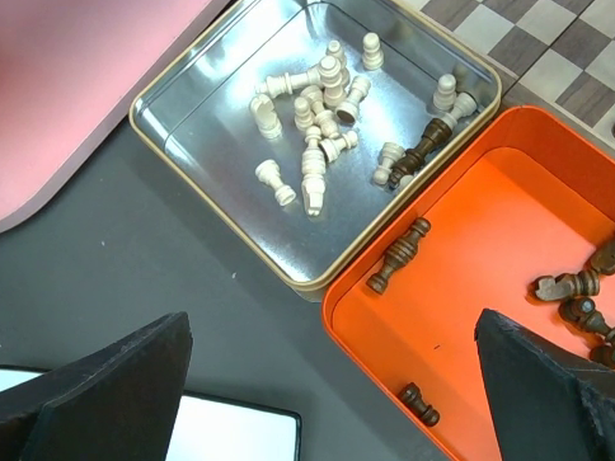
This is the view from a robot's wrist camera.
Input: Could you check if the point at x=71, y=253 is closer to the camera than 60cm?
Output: yes
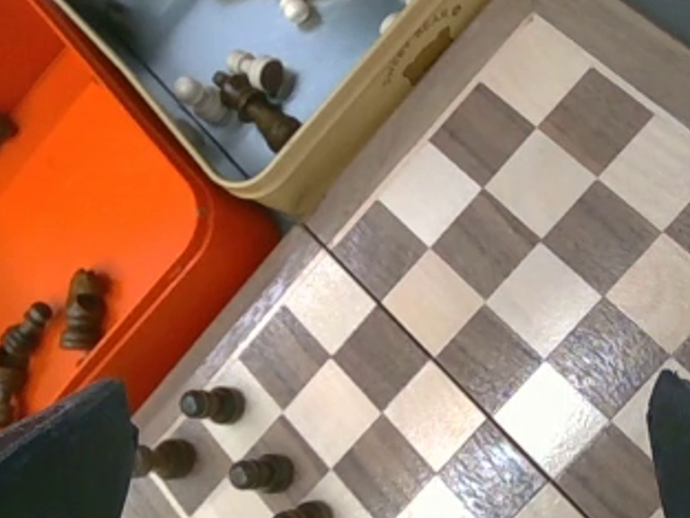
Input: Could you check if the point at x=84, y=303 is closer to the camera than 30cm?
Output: no
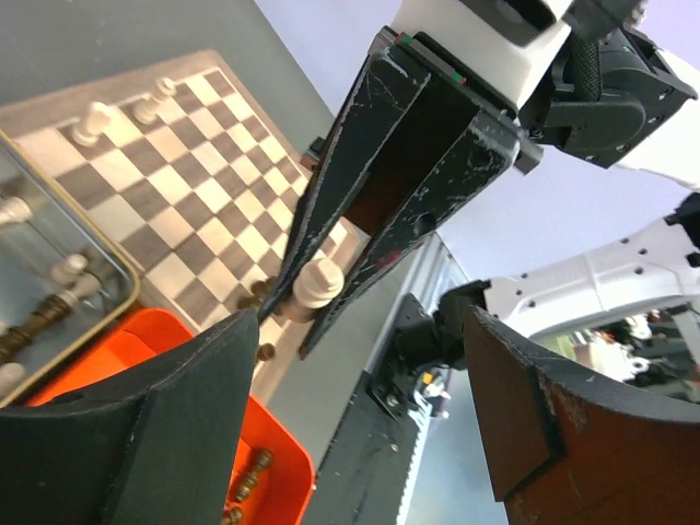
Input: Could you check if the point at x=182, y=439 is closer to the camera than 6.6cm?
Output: no
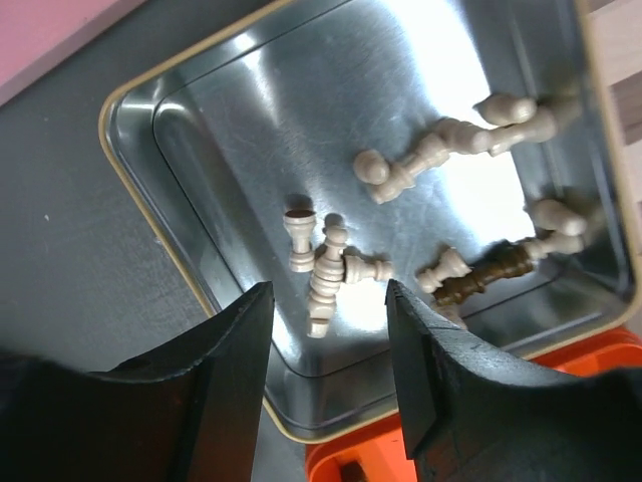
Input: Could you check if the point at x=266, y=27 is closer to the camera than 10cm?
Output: no
